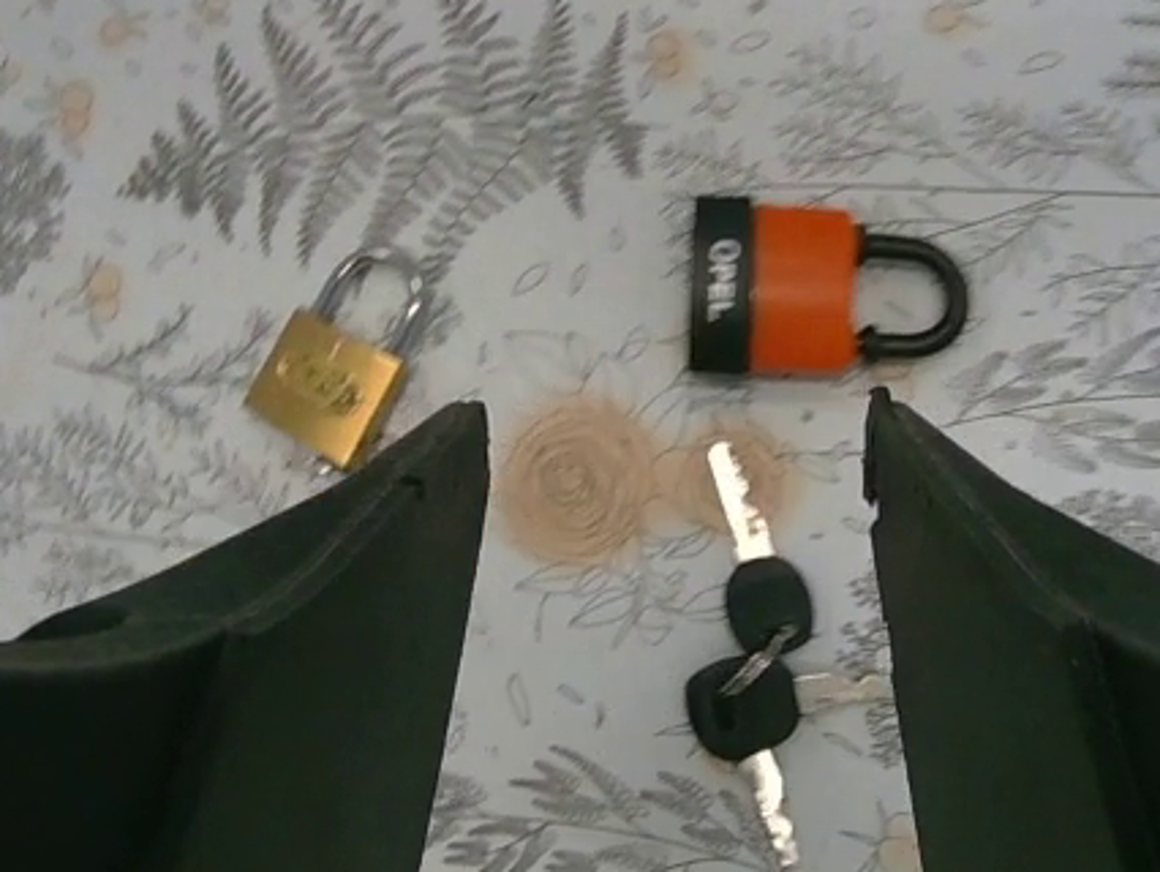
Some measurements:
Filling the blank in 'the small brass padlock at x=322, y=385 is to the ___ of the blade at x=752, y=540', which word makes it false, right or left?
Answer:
right
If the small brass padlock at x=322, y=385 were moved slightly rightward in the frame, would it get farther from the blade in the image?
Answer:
no
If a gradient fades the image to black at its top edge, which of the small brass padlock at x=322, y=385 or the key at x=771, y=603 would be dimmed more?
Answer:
the small brass padlock
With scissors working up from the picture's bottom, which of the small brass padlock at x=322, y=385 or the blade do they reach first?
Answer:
the blade
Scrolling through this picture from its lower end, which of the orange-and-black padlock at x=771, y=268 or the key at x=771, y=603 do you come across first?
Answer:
the key
